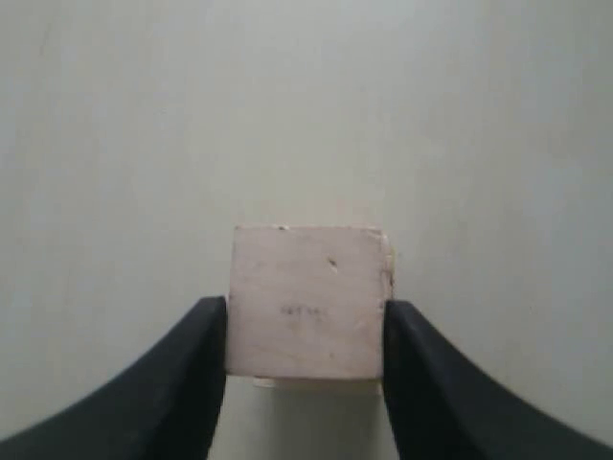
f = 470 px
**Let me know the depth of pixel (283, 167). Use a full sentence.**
Looking through the camera, pixel (283, 167) is about 37.6cm away.

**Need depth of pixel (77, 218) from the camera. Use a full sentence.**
Seen from the camera, pixel (77, 218) lies at a depth of 37.6cm.

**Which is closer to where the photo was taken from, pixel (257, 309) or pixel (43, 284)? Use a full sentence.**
Of pixel (257, 309) and pixel (43, 284), nearest the camera position is pixel (257, 309).

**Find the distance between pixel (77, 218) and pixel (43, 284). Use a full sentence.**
Between pixel (77, 218) and pixel (43, 284), the distance is 5.5cm.

